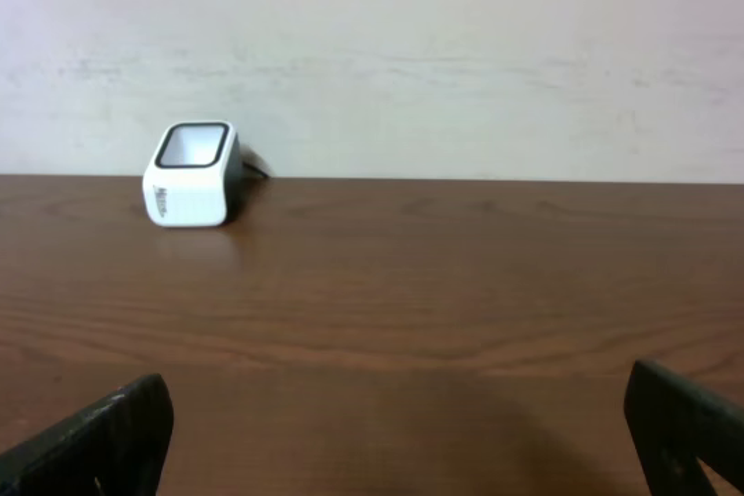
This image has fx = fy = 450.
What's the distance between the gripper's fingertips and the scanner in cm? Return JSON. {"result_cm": 44.2}
